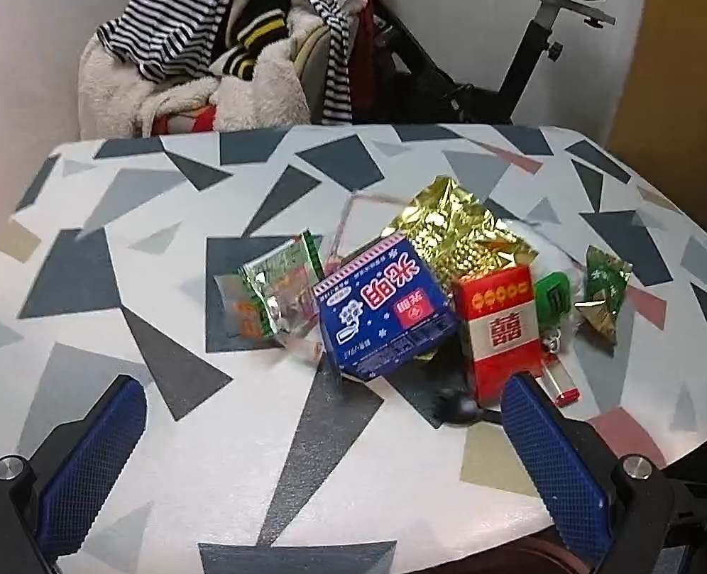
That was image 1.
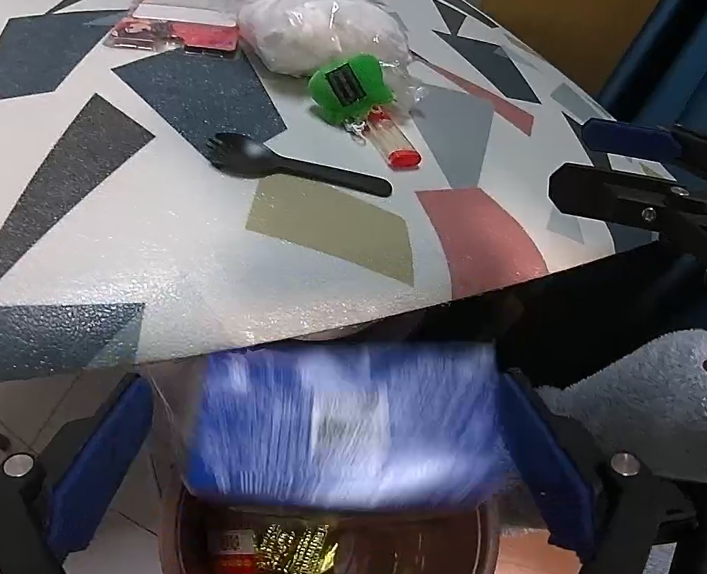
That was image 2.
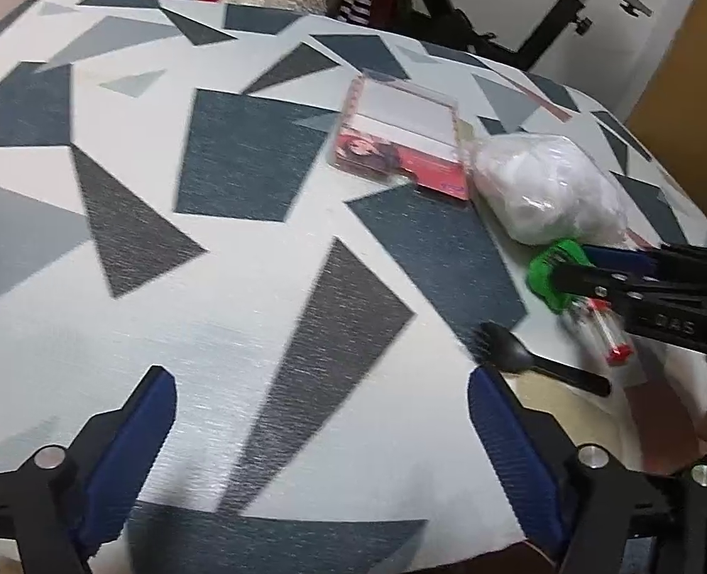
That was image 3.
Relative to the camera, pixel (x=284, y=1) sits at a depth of 56.5 centimeters.
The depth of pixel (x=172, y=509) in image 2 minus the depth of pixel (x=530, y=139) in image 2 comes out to -10.4 centimeters.
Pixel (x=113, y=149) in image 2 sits 19.9 centimeters from the camera.
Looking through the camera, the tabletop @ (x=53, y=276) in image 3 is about 17.6 centimeters away.
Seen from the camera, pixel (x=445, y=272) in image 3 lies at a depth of 25.4 centimeters.
